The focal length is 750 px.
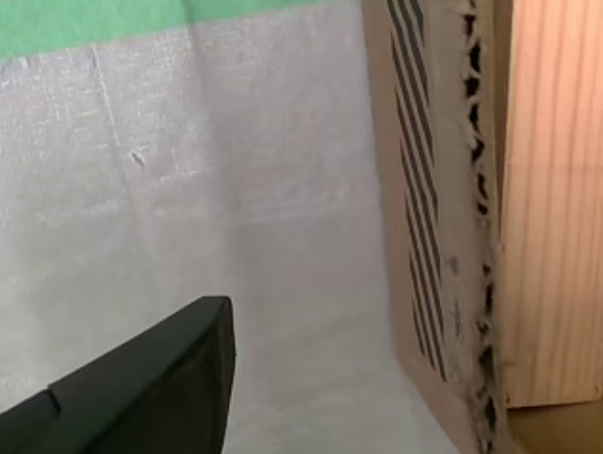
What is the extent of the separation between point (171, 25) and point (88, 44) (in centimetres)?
2.7

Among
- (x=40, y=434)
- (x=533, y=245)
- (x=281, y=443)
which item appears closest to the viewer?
(x=40, y=434)

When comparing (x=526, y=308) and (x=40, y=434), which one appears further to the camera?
(x=526, y=308)

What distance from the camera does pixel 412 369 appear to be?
0.250 m

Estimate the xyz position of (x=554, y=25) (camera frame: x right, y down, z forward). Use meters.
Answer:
(0.065, -0.052, 0.185)

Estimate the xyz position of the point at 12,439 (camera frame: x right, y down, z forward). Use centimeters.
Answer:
(-2.4, 1.8, 6.6)

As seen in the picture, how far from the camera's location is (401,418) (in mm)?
268

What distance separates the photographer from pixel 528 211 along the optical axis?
0.633ft

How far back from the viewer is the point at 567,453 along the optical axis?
183mm

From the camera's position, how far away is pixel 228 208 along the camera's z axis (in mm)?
252

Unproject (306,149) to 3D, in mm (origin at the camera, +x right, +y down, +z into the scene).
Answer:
(2, -26, 252)

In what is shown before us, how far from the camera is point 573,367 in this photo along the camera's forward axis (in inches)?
8.04

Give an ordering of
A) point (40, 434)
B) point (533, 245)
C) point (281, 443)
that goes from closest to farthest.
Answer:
point (40, 434) → point (533, 245) → point (281, 443)

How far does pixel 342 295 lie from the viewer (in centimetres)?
26.0

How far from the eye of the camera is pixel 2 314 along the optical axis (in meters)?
0.247

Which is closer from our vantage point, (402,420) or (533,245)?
(533,245)

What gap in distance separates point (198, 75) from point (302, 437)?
0.424 ft

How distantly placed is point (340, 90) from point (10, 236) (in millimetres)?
116

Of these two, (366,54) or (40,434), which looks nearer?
(40,434)

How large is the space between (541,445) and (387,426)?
0.087 metres

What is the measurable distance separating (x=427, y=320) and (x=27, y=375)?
0.435ft

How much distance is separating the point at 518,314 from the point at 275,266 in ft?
0.293

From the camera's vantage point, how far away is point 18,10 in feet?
0.773
